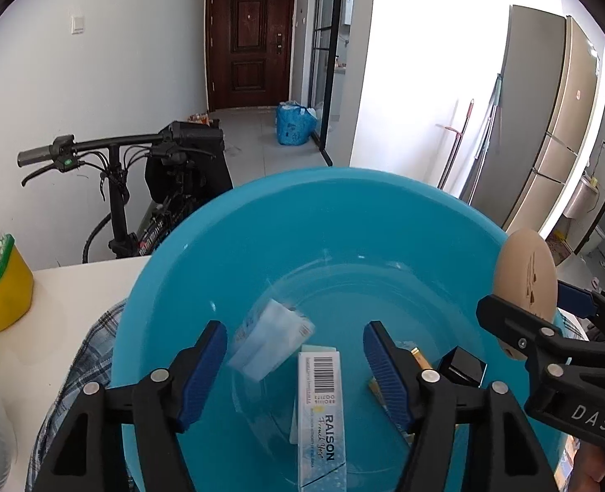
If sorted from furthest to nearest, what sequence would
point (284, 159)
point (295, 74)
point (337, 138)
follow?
point (295, 74) → point (284, 159) → point (337, 138)

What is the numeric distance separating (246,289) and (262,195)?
0.258 ft

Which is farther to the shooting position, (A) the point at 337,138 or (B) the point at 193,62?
(B) the point at 193,62

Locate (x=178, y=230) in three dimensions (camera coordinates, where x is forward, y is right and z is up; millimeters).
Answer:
(166, -88, 12)

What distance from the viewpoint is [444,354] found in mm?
206

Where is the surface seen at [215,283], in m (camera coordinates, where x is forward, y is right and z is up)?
(0.178, -0.064, -0.027)

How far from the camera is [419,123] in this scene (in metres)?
1.214

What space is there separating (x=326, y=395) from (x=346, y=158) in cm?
146.2

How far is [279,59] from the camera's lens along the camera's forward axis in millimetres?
2928

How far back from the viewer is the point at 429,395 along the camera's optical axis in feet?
0.204

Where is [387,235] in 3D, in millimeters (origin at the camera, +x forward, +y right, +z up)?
(252, 87, 11)

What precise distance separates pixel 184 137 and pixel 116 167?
159mm

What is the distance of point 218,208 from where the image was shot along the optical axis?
18.8 centimetres

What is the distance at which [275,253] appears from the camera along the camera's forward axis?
0.226 metres

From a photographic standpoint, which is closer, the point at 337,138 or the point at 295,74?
the point at 337,138

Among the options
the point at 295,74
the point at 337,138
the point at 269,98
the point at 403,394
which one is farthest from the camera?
the point at 269,98

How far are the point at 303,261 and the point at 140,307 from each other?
158mm

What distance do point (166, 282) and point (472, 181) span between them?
73.97 inches

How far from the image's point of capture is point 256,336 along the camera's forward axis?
186 mm

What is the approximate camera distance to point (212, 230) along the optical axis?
17.6cm

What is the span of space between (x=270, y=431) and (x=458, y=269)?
0.751 ft

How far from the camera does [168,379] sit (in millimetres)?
66

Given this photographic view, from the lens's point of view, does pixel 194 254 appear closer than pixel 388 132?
Yes
